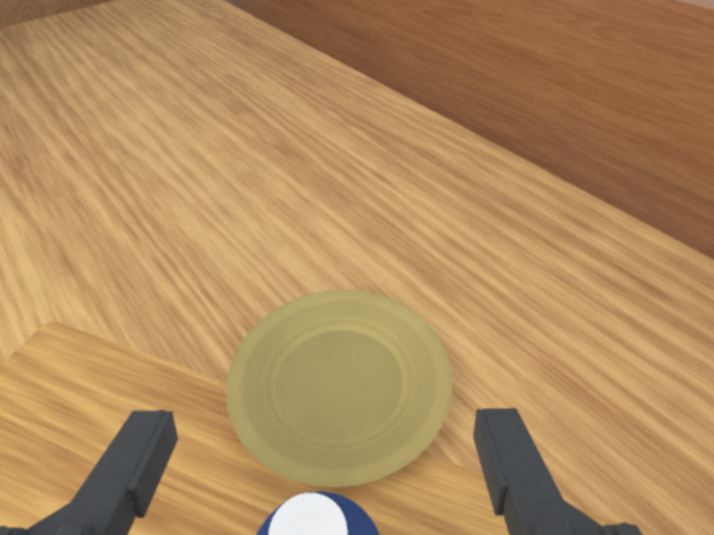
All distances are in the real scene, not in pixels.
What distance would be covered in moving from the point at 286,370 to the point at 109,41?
0.767 metres

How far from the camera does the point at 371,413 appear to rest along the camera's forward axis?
0.361 m

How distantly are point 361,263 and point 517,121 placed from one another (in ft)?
1.100

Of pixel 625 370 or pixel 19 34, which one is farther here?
pixel 19 34

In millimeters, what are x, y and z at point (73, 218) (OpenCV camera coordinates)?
(-298, -51, 532)

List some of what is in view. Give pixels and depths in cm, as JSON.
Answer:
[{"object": "plate", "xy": [338, 387], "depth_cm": 37.6}]

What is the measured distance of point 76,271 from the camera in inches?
18.80

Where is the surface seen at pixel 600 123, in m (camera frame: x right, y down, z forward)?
(0.275, -0.163, 0.571)

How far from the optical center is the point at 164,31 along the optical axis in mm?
893

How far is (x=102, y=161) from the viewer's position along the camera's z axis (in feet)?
1.995

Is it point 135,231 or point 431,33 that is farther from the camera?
point 431,33

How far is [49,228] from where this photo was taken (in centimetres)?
52.2

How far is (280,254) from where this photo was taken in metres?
0.486

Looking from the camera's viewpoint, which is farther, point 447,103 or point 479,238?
point 447,103

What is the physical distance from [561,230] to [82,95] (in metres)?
0.676

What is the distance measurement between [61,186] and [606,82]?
0.614m

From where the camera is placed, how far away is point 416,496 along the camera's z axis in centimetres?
32.4

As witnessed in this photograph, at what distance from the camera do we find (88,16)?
0.958 meters
